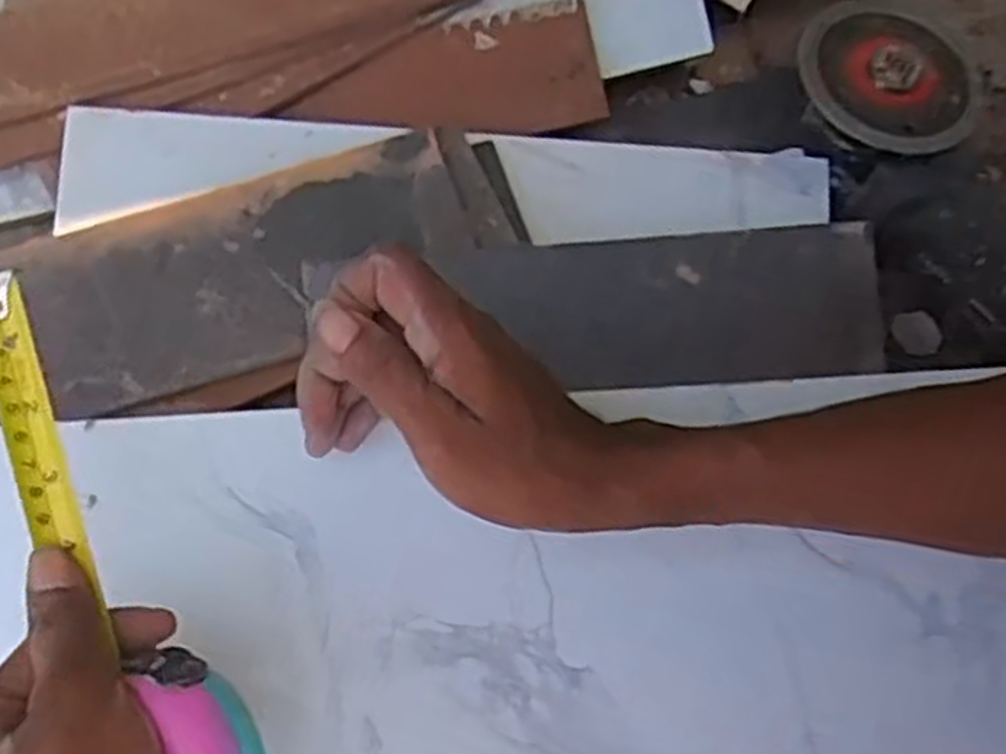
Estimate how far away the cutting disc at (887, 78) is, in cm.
53.5
